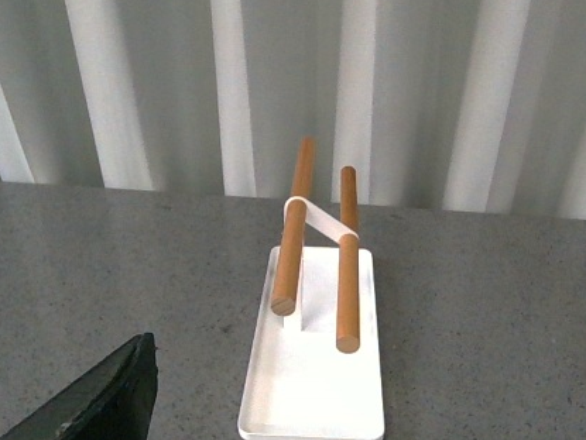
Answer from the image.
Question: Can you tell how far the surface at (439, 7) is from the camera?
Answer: about 23.9 inches

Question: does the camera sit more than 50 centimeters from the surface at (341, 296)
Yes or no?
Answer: no

